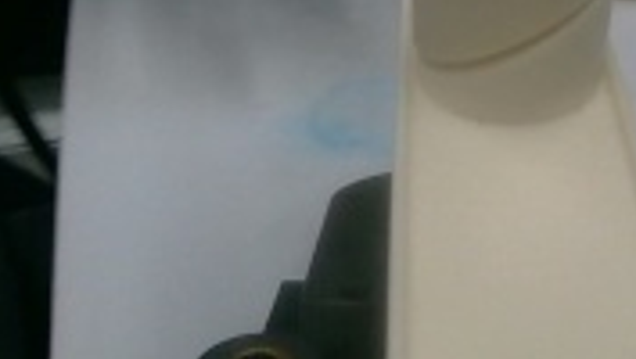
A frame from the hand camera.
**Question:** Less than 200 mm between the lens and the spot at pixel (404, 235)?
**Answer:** yes

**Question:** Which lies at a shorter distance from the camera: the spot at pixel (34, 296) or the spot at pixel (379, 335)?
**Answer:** spot at pixel (379, 335)

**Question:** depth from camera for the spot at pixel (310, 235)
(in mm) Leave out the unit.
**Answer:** 232

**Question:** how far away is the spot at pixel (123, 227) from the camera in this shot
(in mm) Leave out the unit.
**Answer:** 240

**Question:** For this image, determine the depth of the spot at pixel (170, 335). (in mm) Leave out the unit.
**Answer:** 208

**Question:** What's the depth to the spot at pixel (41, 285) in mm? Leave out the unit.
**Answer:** 268

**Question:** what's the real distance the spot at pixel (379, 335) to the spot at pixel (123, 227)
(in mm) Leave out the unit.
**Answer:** 171

